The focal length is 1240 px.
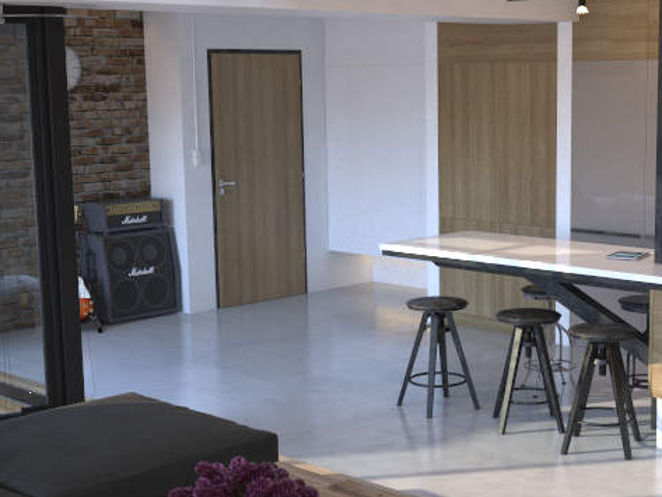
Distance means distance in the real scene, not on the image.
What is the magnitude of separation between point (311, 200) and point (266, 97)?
40.9 inches

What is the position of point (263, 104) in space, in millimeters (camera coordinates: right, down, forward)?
(-558, -1211, 10557)

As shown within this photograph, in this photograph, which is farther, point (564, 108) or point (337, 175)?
point (337, 175)

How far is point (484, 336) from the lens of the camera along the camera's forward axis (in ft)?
29.7

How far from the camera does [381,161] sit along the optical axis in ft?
34.8

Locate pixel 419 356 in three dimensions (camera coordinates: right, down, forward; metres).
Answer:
(0.61, 0.74, 8.48)

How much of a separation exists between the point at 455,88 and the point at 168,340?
2.81m

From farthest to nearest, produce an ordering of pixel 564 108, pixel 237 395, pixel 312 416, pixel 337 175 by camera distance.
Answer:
1. pixel 337 175
2. pixel 564 108
3. pixel 237 395
4. pixel 312 416

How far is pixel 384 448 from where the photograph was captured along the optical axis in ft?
21.0

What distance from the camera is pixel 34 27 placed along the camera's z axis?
20.4ft

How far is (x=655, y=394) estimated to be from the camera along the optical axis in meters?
6.13

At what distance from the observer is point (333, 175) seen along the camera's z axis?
436 inches

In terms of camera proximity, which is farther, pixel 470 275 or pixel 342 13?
pixel 470 275

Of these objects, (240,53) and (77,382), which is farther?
(240,53)

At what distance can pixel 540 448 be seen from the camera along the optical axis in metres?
6.30

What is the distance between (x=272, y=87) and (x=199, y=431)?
621 centimetres

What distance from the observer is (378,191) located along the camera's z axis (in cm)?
1068

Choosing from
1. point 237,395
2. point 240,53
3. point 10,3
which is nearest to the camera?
point 10,3

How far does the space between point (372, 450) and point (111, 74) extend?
4.85 m

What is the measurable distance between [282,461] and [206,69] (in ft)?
16.3

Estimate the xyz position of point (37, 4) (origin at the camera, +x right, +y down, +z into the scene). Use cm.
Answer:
(-140, -117, 613)

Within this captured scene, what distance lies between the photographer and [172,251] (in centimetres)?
1021

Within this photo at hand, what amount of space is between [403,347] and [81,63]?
3446mm
